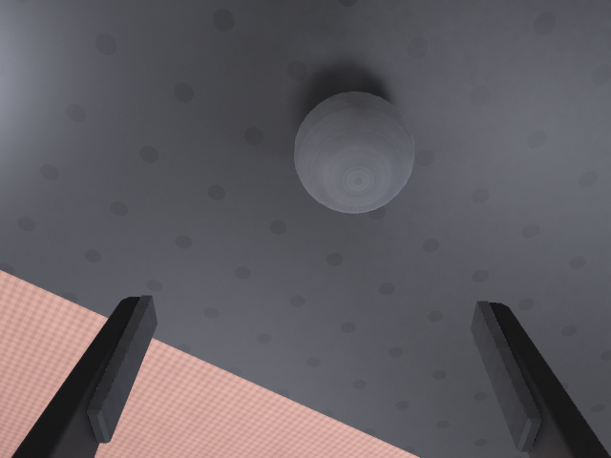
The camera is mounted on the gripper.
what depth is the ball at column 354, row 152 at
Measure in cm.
15.8 cm
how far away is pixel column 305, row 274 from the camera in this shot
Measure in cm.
23.7 cm
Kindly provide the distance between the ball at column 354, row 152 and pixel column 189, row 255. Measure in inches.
4.2 in
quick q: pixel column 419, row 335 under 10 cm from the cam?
no
